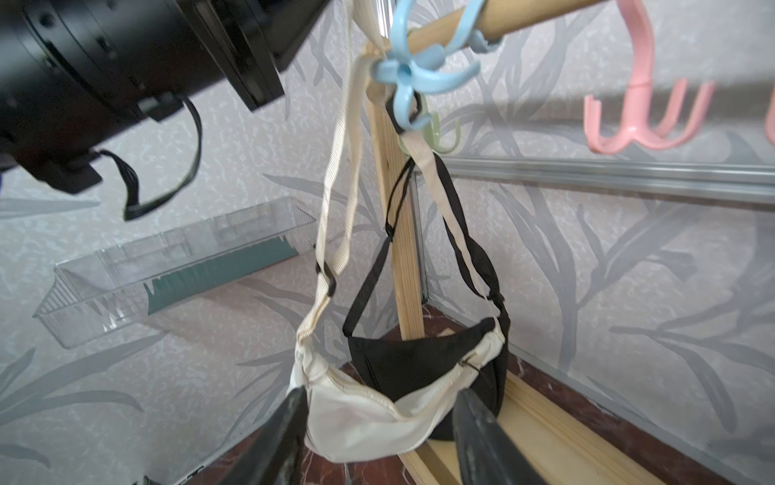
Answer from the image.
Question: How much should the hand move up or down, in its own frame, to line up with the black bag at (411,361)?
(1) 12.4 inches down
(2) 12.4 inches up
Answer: (1) 12.4 inches down

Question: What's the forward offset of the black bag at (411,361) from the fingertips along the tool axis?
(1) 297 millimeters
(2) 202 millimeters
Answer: (1) 297 millimeters

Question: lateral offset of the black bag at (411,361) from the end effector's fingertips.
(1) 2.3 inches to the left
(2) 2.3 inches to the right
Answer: (2) 2.3 inches to the right

